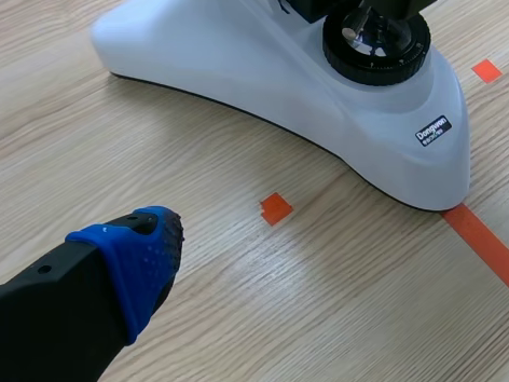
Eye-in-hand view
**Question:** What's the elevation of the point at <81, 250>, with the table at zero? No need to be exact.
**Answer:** ~188 mm

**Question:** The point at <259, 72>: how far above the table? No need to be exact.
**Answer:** ~58 mm

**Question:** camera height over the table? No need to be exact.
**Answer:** ~267 mm

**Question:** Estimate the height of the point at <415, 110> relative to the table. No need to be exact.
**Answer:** ~62 mm

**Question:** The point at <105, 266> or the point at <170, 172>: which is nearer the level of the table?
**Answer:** the point at <170, 172>

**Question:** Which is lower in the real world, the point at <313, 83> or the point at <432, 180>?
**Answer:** the point at <432, 180>

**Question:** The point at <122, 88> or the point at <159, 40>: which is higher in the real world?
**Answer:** the point at <159, 40>

